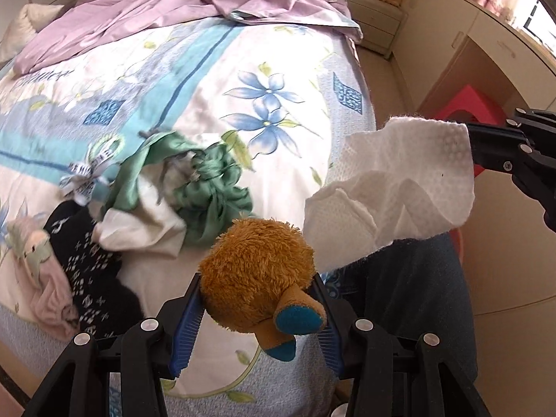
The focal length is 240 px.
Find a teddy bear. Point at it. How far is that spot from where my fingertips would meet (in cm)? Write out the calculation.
Where the fingertips would meet: at (256, 280), depth: about 13.1 cm
Teddy bear: at (258, 270), depth: about 9.5 cm
Forward = object depth - fingertip depth = 9.5 - 13.1 = -3.6 cm
Right of the fingertips: about 0.1 cm
Down from the fingertips: about -1.4 cm
Total distance = sqrt(forward^2 + right^2 + down^2) = sqrt((-3.6)^2 + 0.1^2 + (-1.4)^2) = 3.9 cm
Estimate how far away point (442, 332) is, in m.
0.18
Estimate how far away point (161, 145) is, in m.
0.21
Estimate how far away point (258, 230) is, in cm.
10.7
